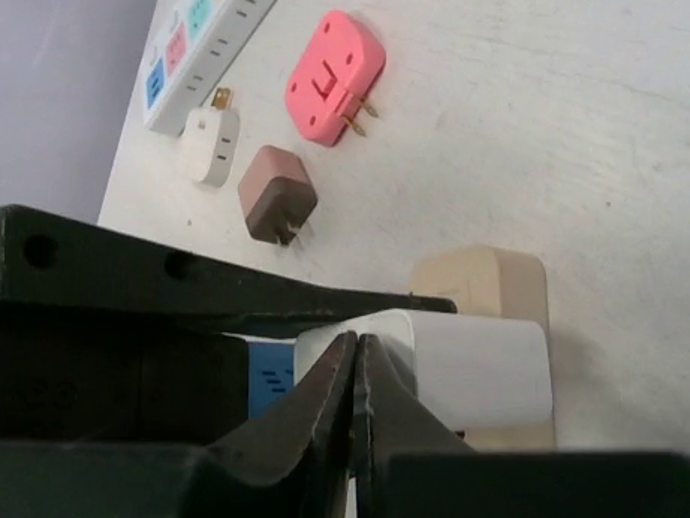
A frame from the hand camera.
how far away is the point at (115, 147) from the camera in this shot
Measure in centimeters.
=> The depth is 73.5 cm.
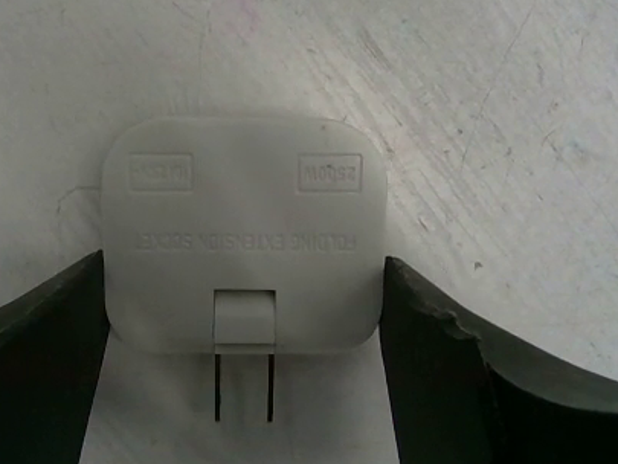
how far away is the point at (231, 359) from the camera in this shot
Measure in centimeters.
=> The depth is 16.0 cm.
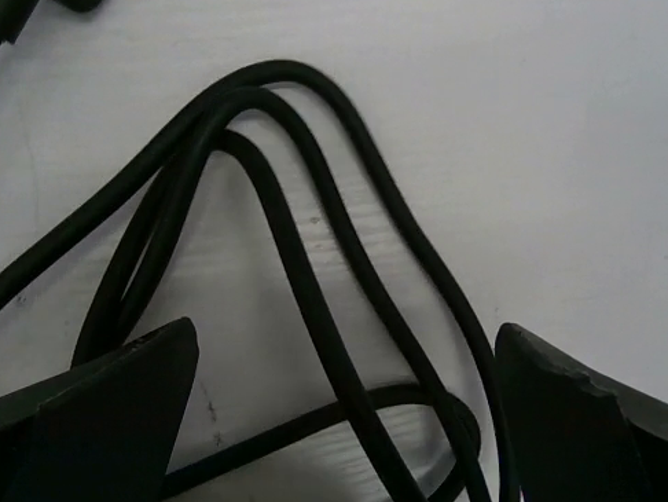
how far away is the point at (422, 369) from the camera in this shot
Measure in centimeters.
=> The depth is 18.1 cm.
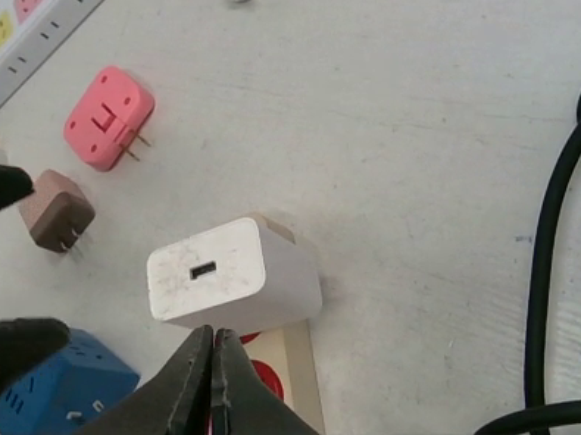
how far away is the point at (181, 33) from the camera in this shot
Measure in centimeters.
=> The depth is 40.9 cm.
